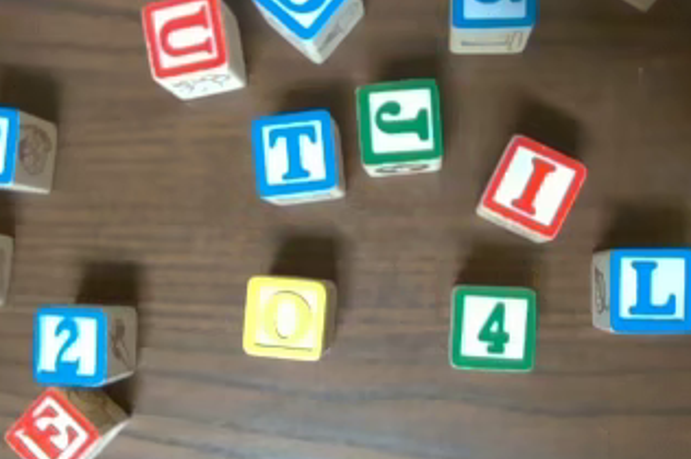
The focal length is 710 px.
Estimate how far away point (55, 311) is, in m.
0.279
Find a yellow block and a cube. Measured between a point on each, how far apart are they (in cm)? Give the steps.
Yellow block: at (289, 302), depth ≈ 26.9 cm
Cube: at (309, 1), depth ≈ 26.5 cm
Offset in the image plane ≈ 11.3 cm
Depth offset = 26.9 − 26.5 = 0.4 cm
Distance = √(offset in the image plane² + depth offset²) = √(11.3² + 0.4²) = 11.3 cm
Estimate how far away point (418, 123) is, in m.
0.262
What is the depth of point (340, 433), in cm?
30.0
